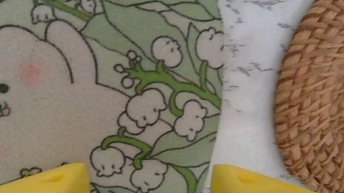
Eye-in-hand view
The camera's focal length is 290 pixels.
end effector to the rabbit coaster at (x=23, y=62) axial = 0.006 meters
sideways offset of the woven coaster at (x=337, y=84) from fingertips = right 0.072 meters
the rabbit coaster at (x=23, y=62) left-right offset = left 0.036 meters
